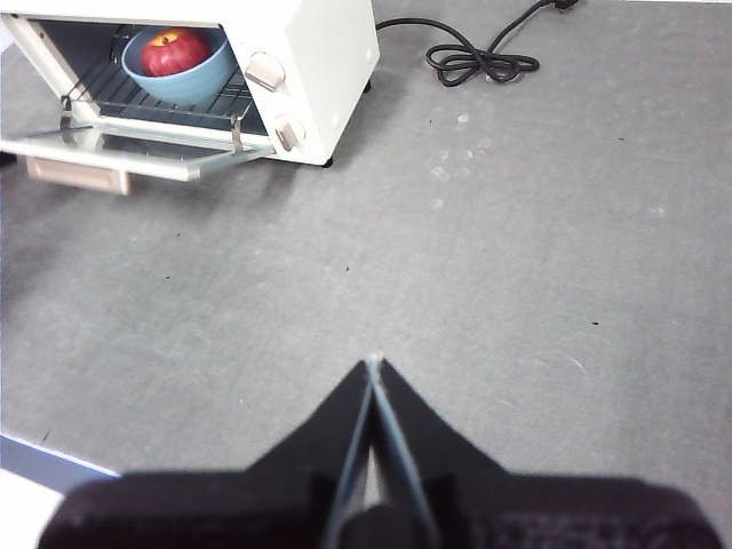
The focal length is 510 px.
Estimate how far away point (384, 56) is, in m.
0.739
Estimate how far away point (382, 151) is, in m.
0.637
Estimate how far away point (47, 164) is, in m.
0.551
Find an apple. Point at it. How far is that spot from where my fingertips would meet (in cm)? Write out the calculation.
Where the fingertips would meet: at (374, 372), depth ≈ 13.4 cm
Apple: at (178, 48), depth ≈ 53.6 cm
Ahead = object depth - fingertip depth = 53.6 - 13.4 = 40.2 cm
Right of the fingertips ≈ -20.3 cm
Down from the fingertips ≈ -25.8 cm
Straight-line distance = √(ahead² + right² + down²) = √(40.2² + (-20.3)² + (-25.8)²) = 51.9 cm
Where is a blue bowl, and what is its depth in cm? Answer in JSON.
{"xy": [197, 85], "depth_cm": 54.6}
